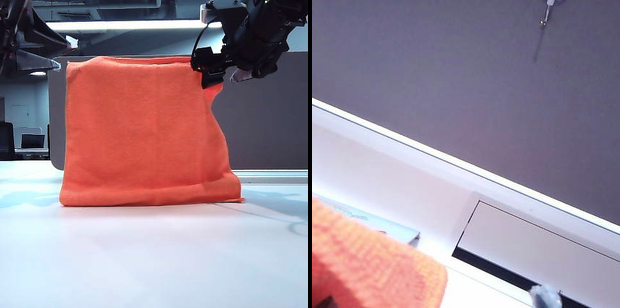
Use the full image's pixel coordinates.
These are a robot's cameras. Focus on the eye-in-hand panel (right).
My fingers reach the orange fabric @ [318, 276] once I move 3cm to the left, 1cm up and 0cm back.
